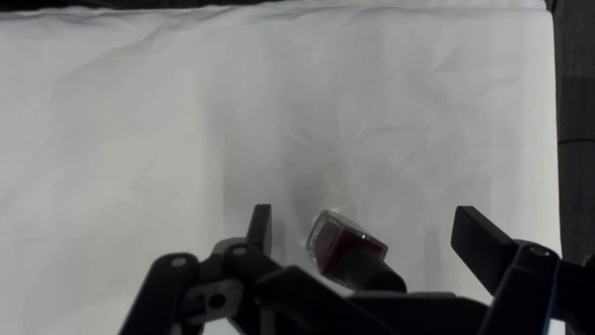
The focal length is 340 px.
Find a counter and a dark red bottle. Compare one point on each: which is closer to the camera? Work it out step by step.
Counter: pixel (139, 116), depth: about 18.6 cm
Dark red bottle: pixel (351, 251), depth: about 16.5 cm
Compare the depths: 16.5 < 18.6
Closer to the camera: dark red bottle
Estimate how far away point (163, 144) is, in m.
0.189
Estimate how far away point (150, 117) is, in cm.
18.7
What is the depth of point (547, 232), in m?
0.227
